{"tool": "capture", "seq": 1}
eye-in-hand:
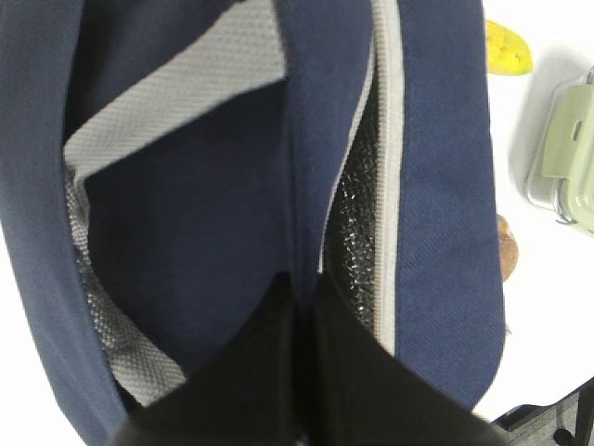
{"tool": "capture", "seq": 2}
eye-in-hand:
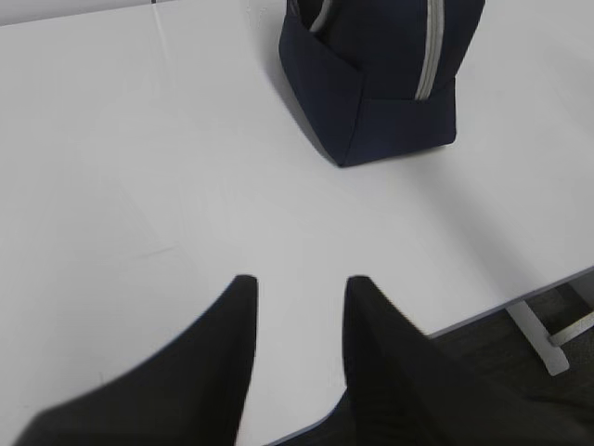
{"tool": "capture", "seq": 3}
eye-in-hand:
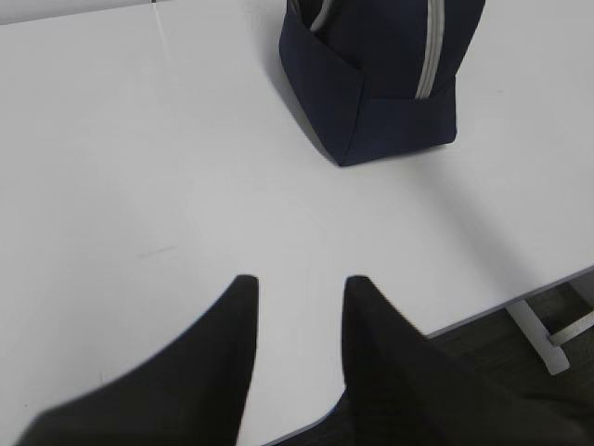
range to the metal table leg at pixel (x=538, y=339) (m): 1.290
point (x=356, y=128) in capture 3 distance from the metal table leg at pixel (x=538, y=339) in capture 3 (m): 1.123
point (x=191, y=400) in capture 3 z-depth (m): 0.064
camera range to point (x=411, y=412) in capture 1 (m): 0.062
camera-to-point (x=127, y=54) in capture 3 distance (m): 0.610
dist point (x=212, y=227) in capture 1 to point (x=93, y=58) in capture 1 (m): 0.053
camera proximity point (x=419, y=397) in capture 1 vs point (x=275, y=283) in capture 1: point (x=419, y=397) in capture 1
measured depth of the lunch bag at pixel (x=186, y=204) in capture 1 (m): 0.117
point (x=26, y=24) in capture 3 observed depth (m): 0.641
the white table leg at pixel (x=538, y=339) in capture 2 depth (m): 1.293
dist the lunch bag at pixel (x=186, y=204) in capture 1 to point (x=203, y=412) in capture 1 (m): 0.065
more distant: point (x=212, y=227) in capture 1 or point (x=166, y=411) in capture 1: point (x=212, y=227) in capture 1
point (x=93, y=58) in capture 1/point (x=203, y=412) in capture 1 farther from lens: point (x=93, y=58) in capture 1
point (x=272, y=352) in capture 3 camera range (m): 0.367
